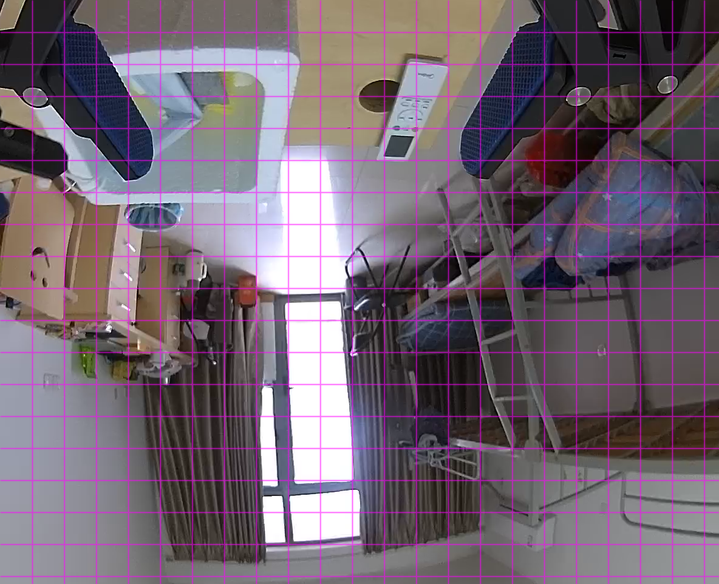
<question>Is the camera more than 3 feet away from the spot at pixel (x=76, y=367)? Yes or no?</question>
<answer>yes</answer>
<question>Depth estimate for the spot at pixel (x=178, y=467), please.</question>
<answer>around 9.7 feet</answer>
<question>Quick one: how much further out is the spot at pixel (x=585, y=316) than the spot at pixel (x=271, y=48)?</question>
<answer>around 7.3 feet</answer>
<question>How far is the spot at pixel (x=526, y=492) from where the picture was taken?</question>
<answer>around 9.4 feet</answer>
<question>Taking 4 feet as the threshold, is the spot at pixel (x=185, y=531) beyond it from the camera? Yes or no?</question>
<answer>yes</answer>
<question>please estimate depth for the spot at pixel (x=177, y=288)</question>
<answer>around 8.2 feet</answer>
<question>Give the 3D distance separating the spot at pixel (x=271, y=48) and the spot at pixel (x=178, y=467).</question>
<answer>around 12.1 feet</answer>
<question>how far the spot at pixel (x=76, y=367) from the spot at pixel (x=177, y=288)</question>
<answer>around 3.1 feet</answer>
